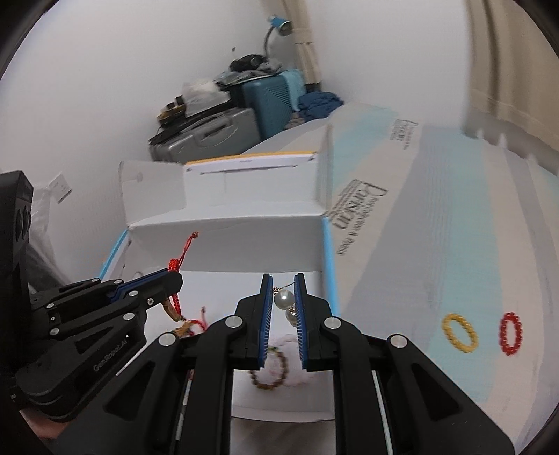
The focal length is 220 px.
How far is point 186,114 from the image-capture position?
72.3cm

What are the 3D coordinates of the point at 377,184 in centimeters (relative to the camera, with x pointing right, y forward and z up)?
(24.5, 53.4, 11.6)

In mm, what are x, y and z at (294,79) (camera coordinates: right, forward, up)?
(45, 936, 780)

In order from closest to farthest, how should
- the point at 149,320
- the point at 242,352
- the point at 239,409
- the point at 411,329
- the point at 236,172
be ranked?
the point at 242,352 < the point at 239,409 < the point at 411,329 < the point at 149,320 < the point at 236,172

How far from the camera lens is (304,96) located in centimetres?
100.7

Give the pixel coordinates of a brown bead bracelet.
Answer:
[269, 371]

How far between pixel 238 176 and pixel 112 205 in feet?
2.26

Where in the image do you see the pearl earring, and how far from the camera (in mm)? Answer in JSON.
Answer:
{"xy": [284, 299], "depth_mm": 118}

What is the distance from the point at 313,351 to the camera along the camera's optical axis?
65mm

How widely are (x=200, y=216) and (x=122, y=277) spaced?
186mm

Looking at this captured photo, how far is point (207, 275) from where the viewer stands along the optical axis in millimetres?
373

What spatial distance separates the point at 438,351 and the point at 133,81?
1.24 metres

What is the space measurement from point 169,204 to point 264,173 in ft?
0.79

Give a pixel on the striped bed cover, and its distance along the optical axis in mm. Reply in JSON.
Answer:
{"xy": [436, 228], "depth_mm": 392}

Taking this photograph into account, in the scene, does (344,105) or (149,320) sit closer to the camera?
(149,320)

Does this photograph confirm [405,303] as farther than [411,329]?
Yes

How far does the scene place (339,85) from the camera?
1016 millimetres

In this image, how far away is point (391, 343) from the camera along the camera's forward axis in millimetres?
60

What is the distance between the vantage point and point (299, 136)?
33.02 inches

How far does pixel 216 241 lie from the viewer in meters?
0.32
